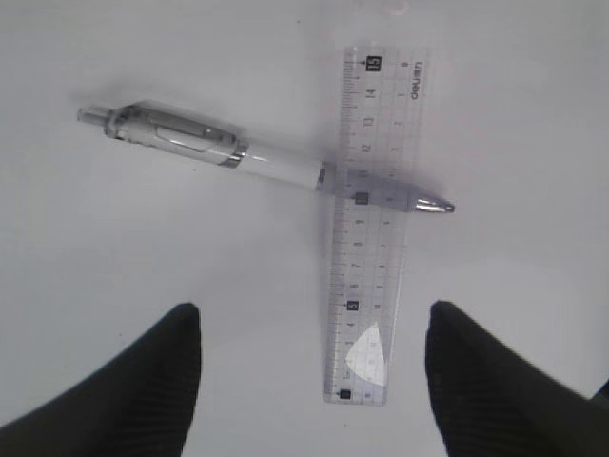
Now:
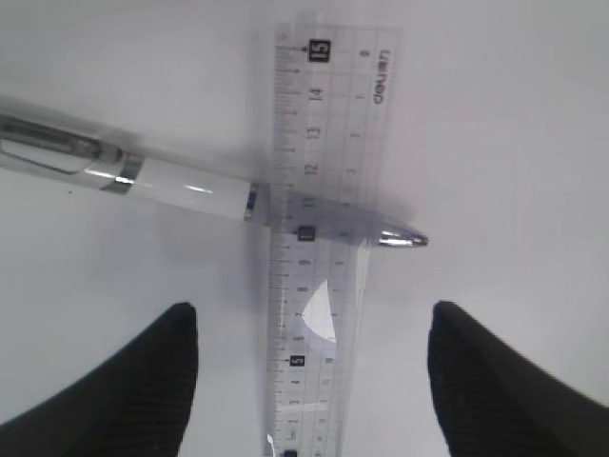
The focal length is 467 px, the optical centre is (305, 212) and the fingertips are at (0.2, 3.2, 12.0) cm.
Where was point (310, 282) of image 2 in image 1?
[364, 238]
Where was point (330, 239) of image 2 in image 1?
[379, 203]
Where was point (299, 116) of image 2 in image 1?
[358, 109]
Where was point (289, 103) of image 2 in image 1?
[352, 100]
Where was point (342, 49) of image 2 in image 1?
[389, 61]
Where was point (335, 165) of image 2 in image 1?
[383, 145]
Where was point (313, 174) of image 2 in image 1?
[367, 152]
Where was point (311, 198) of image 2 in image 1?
[365, 170]
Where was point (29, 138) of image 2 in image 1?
[176, 126]
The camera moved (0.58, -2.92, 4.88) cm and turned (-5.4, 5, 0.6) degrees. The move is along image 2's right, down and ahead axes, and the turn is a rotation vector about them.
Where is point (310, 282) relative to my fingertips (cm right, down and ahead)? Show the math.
Same point in image 1: (364, 238)
Lens distortion: small
With the camera's turn undone = (364, 238) rotated by (5.4, -5, -0.6) degrees = (323, 193)
Parallax in y = 193 - 282 = -89 px
Pixels from centre = 193 - 212 = -19 px
Depth = (focal length · move down - pixels from centre · move ahead) / parallax = (467 · (-2.92) - (-19) · 4.88) / (-89) = (-1363.64 - (-92.72)) / (-89) = -1270.92 / (-89) = 14.3 cm
Right of the camera = (x - centre x) · depth / focal length = (310 - 305) · 14.3 / 467 = 0.2 cm
Down from the camera = (y - centre y) · depth / focal length = (282 - 212) · 14.3 / 467 = 2.1 cm
Offset = (right, down, depth) - fingertips = (0.2, 2.1, 14.3) - (0.2, 3.2, 12.0) = (0.0, -1.1, 2.3) cm
Between the fingers? no
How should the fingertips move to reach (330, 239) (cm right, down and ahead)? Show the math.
Same point in image 1: (379, 203)
Lens distortion: small
With the camera's turn undone = (379, 203) rotated by (5.4, -5, -0.6) degrees = (338, 158)
Parallax in y = 158 - 239 = -81 px
Pixels from centre = 158 - 212 = -54 px
Depth = (focal length · move down - pixels from centre · move ahead) / parallax = (467 · (-2.92) - (-54) · 4.88) / (-81) = (-1363.64 - (-263.52)) / (-81) = -1100.12 / (-81) = 13.6 cm
Right of the camera = (x - centre x) · depth / focal length = (330 - 305) · 13.6 / 467 = 0.7 cm
Down from the camera = (y - centre y) · depth / focal length = (239 - 212) · 13.6 / 467 = 0.8 cm
Offset = (right, down, depth) - fingertips = (0.7, 0.8, 13.6) - (0.2, 3.2, 12.0) = (0.5, -2.4, 1.6) cm
Between the fingers? no
